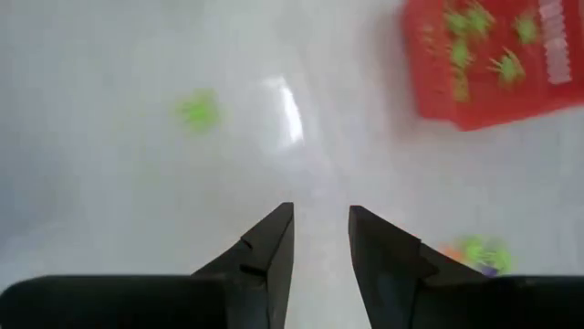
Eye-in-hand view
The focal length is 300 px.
Camera-wise, pixel (x=60, y=83) or pixel (x=491, y=63), which is closer?
a: pixel (x=60, y=83)
b: pixel (x=491, y=63)
a
What's the camera's distance to pixel (x=213, y=286)?
a: 6.8 cm
b: 3.4 cm
c: 1.7 cm
b
How far is pixel (x=530, y=42) located from pixel (x=491, y=63)?
a: 4.2 cm
b: 2.2 cm
a
Could you work out the distance between pixel (x=60, y=83) and pixel (x=403, y=61)?
a: 24.6 cm
b: 13.1 cm
c: 86.3 cm
d: 46.1 cm
a
Could you tell me how far apart pixel (x=234, y=71) and pixel (x=26, y=47) really are?
a: 12.9 cm
b: 6.8 cm
a
